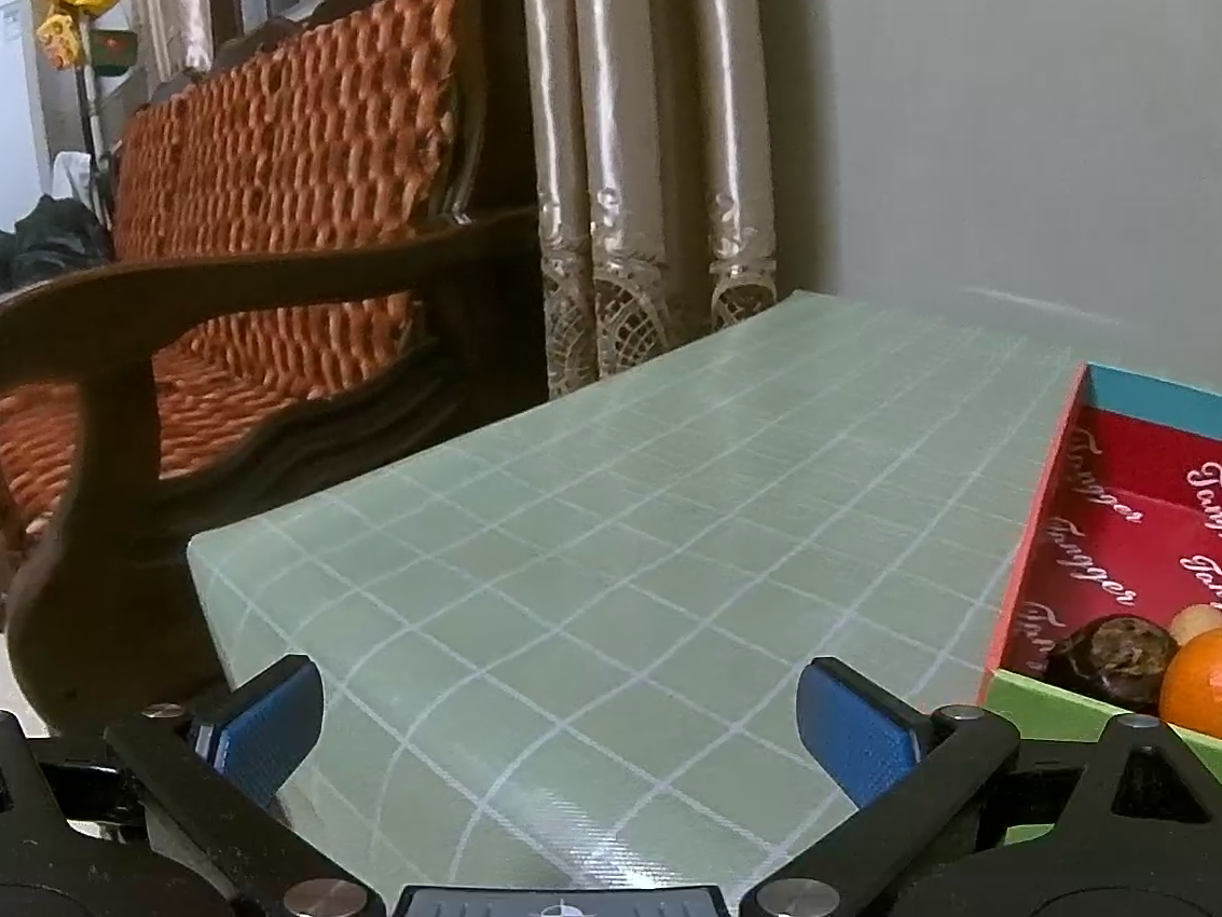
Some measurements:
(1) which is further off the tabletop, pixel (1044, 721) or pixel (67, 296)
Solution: Pixel (67, 296)
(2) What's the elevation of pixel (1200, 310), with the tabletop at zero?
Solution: 4.4 cm
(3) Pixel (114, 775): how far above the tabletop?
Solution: 10.4 cm
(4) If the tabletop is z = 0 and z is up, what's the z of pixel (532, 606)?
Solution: 0.0 cm
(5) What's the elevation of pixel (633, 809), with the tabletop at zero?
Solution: 0.0 cm
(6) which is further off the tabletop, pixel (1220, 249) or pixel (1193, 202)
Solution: Pixel (1193, 202)
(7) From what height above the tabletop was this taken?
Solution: 17.1 cm
